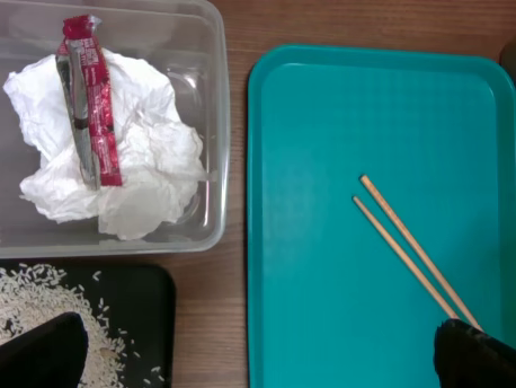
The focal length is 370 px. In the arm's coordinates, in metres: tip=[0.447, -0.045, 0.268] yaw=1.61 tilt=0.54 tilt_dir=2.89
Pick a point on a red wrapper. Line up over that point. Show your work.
Red wrapper: at (79, 43)
Spot straight below the gripper: (213, 252)
Gap right in the picture ≈ -0.098 m
Gap up in the picture ≈ 0.151 m
Picture right, in the arm's axes = (cos(yaw), sin(yaw)) = (cos(1.61), sin(1.61)) = (-0.039, 0.999)
Picture up, in the arm's axes = (-sin(yaw), cos(yaw)) = (-0.999, -0.039)
Move = gap right × picture right + gap up × picture up = -0.098 × (-0.039, 0.999) + 0.151 × (-0.999, -0.039) = (-0.147, -0.104) m
Goal = tip + move = (0.447, -0.045) + (-0.147, -0.104) = (0.300, -0.149) m
Distance to move = √((-0.147)² + (-0.104)²) = 0.180 m
Lined up before the move (within 0.02 m)? 0.180 ≥ 0.02, so no
